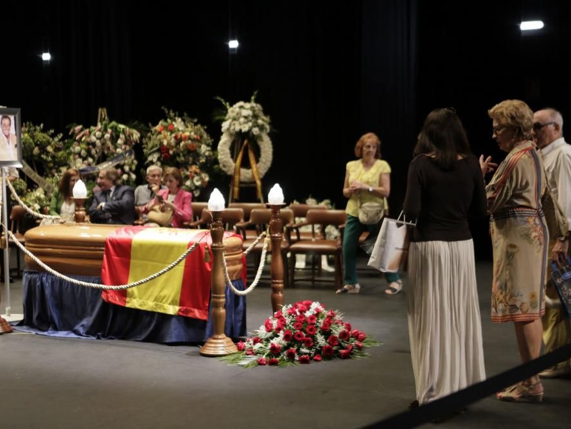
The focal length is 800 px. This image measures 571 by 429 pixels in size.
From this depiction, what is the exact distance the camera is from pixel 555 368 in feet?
14.4

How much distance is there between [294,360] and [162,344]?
102cm

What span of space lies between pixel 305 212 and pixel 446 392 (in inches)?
204

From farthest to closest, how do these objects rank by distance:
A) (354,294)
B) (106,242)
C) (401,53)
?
(401,53)
(354,294)
(106,242)

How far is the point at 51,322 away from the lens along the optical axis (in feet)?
19.0

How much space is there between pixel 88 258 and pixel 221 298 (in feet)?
3.96

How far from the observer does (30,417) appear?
3762 mm

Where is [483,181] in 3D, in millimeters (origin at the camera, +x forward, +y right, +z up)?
(3646, 900, 152)

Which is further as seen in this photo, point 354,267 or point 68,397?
point 354,267

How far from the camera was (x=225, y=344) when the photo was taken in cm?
499

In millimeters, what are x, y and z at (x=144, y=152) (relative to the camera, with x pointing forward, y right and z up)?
(9699, -1697, 744)

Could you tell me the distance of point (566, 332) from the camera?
4380mm

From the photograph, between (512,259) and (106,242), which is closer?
(512,259)

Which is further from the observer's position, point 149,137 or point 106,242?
point 149,137

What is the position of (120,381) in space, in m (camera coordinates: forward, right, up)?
(4.40, -0.90, -0.91)

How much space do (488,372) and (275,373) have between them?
1203mm

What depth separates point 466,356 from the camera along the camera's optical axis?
3641 mm

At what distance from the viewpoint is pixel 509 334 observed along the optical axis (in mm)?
5544

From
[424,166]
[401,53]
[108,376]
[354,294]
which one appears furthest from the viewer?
[401,53]

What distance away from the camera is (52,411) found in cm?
385

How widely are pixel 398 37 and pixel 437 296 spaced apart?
673 centimetres

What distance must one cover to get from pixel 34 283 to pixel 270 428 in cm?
294

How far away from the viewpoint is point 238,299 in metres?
5.33
